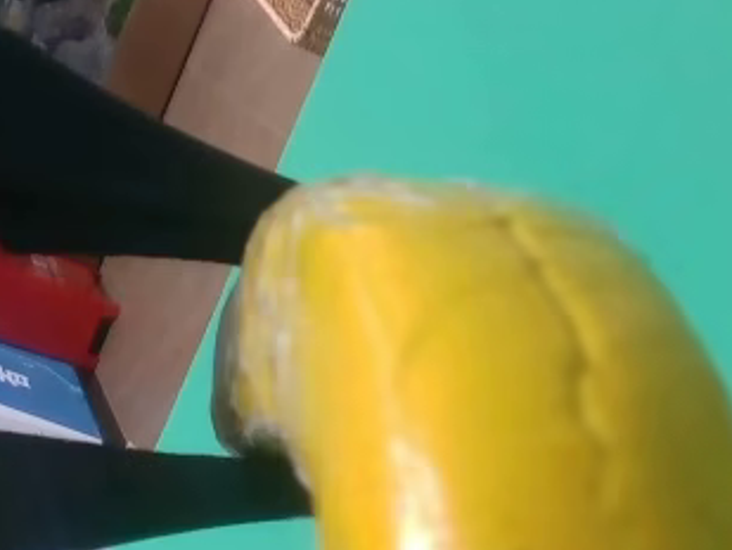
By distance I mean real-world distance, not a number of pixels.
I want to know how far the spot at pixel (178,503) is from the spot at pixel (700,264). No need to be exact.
Just about 20 cm.
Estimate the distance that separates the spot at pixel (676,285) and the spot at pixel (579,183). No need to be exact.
About 7 cm.
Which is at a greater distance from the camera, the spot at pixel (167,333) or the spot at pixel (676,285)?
The spot at pixel (167,333) is more distant.
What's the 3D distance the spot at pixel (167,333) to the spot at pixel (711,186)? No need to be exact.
Somewhere around 299 cm.
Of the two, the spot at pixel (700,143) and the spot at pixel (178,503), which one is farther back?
That's the spot at pixel (700,143).
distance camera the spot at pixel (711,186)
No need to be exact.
Looks like 40 cm.
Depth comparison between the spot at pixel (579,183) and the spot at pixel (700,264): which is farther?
The spot at pixel (579,183) is more distant.
